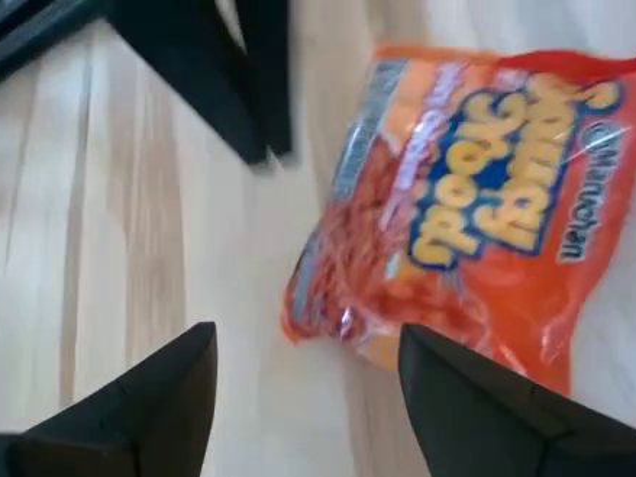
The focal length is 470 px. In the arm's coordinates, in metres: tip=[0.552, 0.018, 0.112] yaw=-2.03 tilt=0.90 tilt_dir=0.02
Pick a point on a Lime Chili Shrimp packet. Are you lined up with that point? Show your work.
Lime Chili Shrimp packet: pixel (461, 244)
Going straight down, the gripper lands at: (421, 397)
Offset right in the picture ≈ 0.031 m
Offset up in the picture ≈ 0.046 m
Picture right, in the arm's axes = (cos(yaw), sin(yaw)) = (cos(-2.03), sin(-2.03)) = (-0.443, -0.896)
Picture up, in the arm's axes = (-sin(yaw), cos(yaw)) = (0.896, -0.443)
Move = offset right × picture right + offset up × picture up = 0.031 × (-0.443, -0.896) + 0.046 × (0.896, -0.443) = (0.027, -0.048) m
New position = tip + move = (0.552, 0.018) + (0.027, -0.048) = (0.579, -0.030) m
Distance to move = √(0.027² + (-0.048)²) = 0.055 m
Lined up (within 0.02 m)? 0.055 ≥ 0.02, so no
